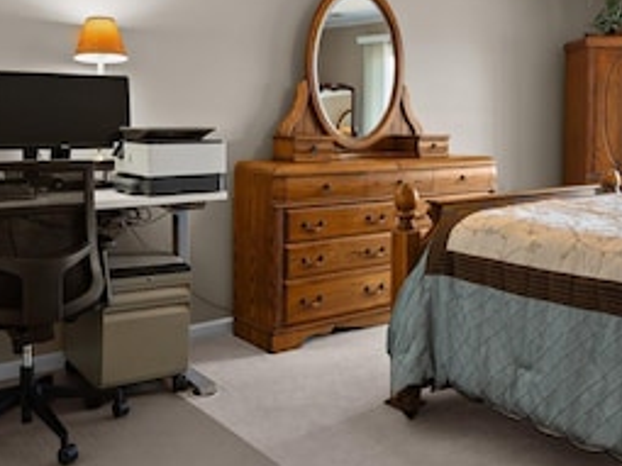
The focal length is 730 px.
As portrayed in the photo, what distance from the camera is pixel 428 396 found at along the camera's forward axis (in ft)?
10.5

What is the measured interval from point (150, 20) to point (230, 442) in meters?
2.12

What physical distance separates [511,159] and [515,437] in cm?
314

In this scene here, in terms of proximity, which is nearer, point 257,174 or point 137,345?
point 137,345

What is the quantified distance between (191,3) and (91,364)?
1.89m

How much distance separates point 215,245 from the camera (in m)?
4.10

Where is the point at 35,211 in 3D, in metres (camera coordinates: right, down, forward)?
(-0.95, -0.09, 2.61)

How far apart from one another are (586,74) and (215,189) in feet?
11.0

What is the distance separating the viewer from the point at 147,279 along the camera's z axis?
10.4 ft

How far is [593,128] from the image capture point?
5.30 m

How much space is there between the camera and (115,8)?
11.7ft

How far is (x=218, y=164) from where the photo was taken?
3.27 m

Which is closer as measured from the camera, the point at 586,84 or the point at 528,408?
the point at 528,408

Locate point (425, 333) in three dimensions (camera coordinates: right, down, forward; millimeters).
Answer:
(457, 379, 2913)

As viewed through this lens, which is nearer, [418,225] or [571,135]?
[418,225]

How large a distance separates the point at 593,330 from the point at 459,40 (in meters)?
3.18

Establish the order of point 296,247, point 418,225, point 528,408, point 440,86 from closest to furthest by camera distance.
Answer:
point 528,408 → point 418,225 → point 296,247 → point 440,86

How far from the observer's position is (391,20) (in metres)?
4.51

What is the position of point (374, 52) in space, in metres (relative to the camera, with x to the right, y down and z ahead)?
(0.41, -1.16, 4.51)

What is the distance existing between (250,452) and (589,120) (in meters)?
3.82

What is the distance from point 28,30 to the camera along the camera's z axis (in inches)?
132

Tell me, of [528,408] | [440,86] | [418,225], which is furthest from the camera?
[440,86]

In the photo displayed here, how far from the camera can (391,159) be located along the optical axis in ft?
14.5
